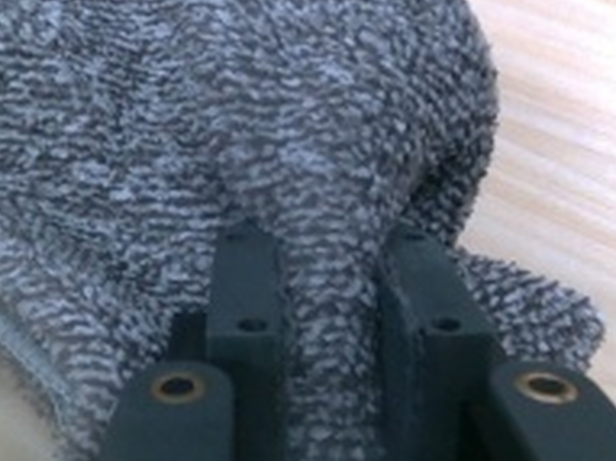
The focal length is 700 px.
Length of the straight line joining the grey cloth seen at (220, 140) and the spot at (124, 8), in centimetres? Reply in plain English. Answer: About 3.4 cm.
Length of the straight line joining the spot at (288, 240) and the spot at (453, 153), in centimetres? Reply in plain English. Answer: About 3.8 cm.
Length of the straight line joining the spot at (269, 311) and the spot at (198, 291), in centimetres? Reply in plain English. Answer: About 2.1 cm.
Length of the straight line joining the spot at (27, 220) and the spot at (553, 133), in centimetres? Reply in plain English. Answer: About 14.7 cm.
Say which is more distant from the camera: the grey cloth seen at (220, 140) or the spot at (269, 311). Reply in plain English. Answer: Farther: the grey cloth seen at (220, 140)
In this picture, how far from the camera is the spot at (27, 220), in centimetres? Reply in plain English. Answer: 9.6 cm or so.
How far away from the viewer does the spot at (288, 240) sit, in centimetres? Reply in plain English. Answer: I'd say 9.3 cm.
